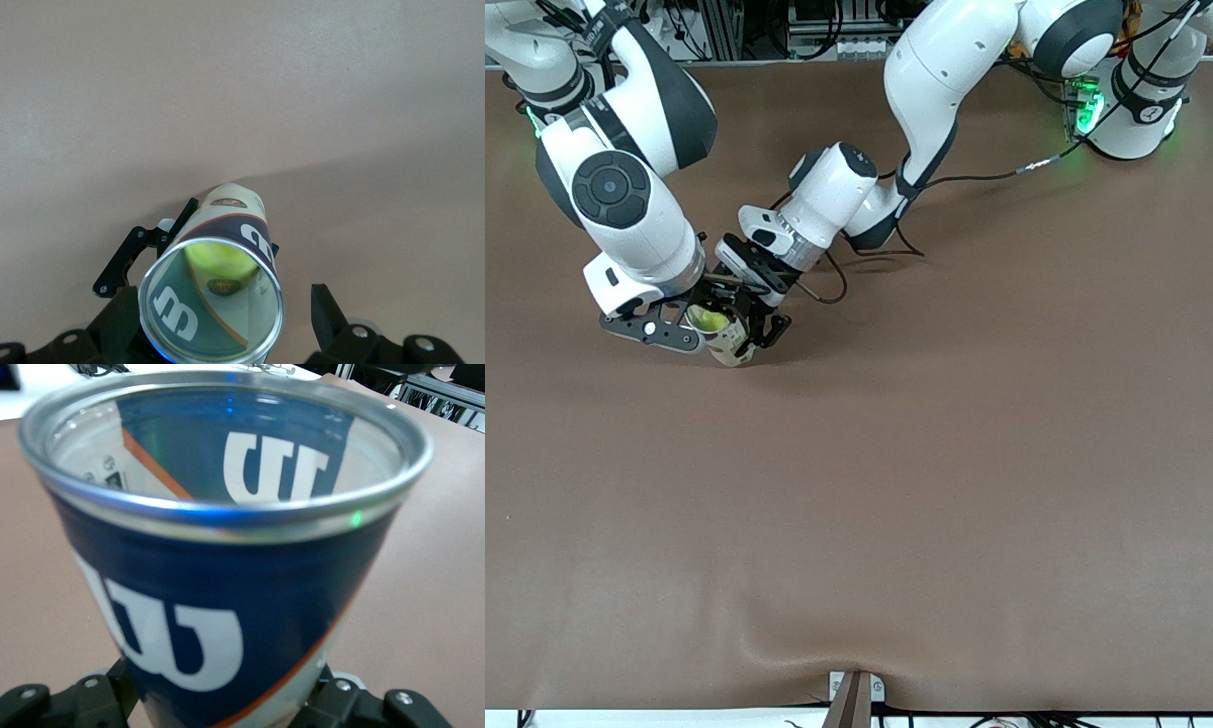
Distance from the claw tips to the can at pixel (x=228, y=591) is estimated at 11.1 centimeters.
